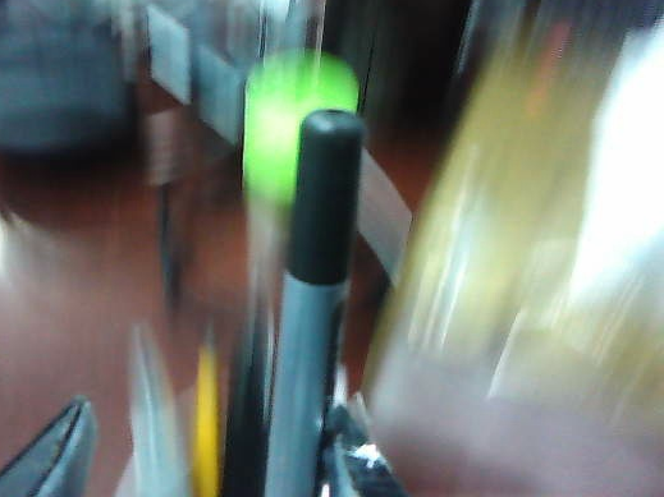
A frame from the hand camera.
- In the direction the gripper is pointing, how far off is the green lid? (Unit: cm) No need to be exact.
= 20
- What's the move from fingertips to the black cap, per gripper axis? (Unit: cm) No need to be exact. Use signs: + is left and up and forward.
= -2, 3, 0
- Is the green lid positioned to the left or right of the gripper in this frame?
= right
